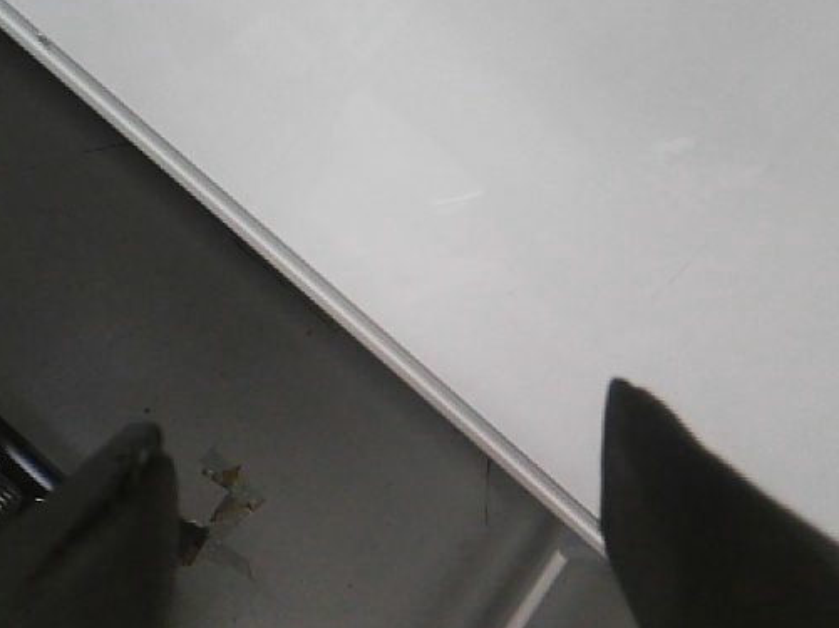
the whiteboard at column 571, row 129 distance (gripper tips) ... 28.1 centimetres
